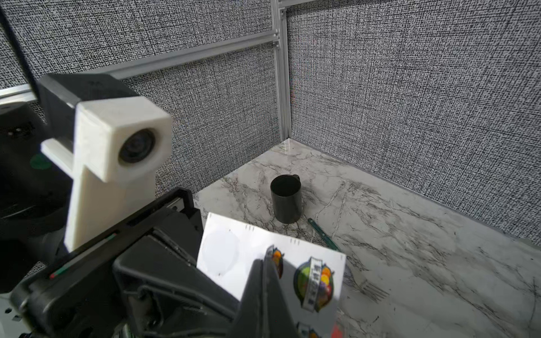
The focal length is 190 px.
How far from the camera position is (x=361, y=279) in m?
0.40

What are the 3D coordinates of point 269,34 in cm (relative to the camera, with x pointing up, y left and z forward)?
(44.6, -2.3, 69.7)

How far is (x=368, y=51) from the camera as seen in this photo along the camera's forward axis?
1.762 ft

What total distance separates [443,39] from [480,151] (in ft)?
0.82

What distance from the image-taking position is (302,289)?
3.62 inches

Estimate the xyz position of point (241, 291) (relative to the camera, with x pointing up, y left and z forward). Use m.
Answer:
(-0.059, 0.011, 0.094)

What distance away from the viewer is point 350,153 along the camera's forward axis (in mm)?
712

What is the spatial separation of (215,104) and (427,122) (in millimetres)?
641

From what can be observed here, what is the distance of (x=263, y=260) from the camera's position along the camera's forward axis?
0.09 metres

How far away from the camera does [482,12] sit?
1.175 ft

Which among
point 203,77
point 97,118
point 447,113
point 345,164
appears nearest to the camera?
point 97,118

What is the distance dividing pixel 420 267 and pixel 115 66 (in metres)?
0.83

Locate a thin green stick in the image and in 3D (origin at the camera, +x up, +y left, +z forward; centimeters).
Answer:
(323, 234), at (-16.7, -15.2, 48.1)

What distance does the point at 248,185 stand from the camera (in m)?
0.68

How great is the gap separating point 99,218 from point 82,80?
0.06 meters

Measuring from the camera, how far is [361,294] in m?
0.38

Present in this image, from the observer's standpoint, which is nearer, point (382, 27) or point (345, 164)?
point (382, 27)

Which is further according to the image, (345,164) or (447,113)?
(345,164)
